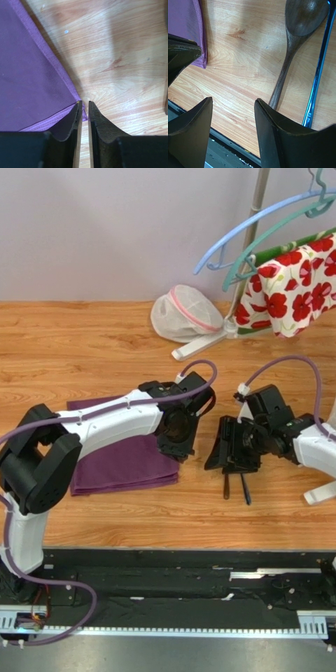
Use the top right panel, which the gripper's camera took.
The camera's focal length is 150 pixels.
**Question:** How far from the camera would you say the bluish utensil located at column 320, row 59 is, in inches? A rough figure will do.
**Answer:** Depth: 5 in.

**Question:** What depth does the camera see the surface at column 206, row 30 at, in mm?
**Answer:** 192 mm or so.

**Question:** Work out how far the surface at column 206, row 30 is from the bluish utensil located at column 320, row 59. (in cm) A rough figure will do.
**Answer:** Approximately 14 cm.

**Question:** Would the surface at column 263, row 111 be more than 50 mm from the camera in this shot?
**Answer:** Yep

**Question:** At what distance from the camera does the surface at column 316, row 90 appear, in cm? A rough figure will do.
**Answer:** The surface at column 316, row 90 sits about 15 cm away.

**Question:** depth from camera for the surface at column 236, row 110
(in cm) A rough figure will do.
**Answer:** Maybe 24 cm.

